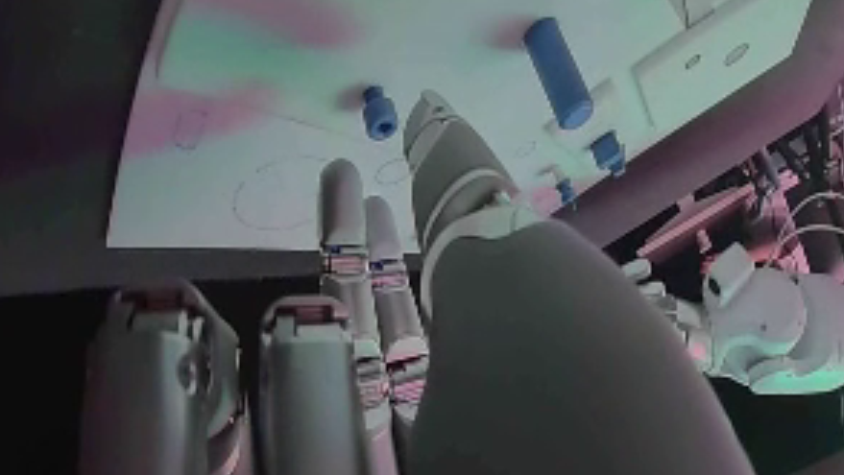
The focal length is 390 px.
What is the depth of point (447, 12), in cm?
13.9
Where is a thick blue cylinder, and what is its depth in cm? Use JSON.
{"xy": [557, 67], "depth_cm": 14.3}
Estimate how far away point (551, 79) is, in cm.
14.4
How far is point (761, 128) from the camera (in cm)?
47.9
